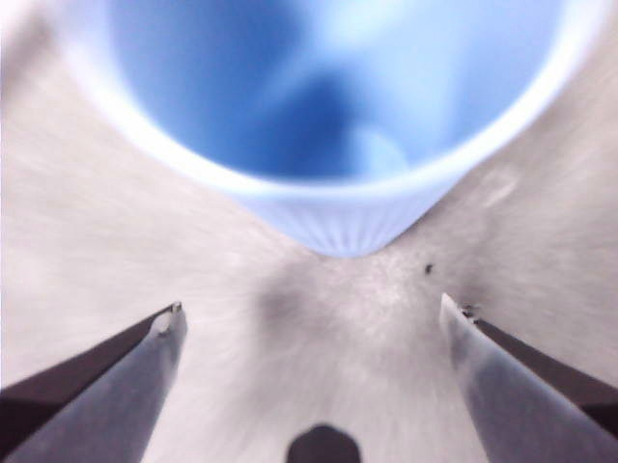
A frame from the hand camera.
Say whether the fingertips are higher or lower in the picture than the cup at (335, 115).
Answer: Lower.
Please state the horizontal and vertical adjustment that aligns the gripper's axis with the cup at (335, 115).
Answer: Right: 0.7 cm / up: 5.4 cm.
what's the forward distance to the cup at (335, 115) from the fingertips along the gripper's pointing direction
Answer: About 5.0 cm.
